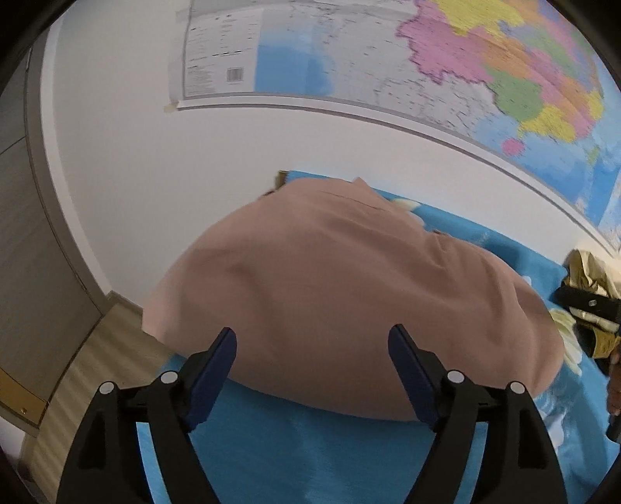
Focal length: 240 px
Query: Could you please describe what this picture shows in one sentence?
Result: A piece of dusty pink fabric lies on a blue patterned sheet in front of a white wall with a colourful map on it, with dark gripper fingers in the foreground.
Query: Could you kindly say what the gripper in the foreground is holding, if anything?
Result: Nothing; it appears open
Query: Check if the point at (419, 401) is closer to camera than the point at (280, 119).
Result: yes
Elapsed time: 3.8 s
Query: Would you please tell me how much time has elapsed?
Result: 3.8 s
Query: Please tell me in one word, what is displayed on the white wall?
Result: Map
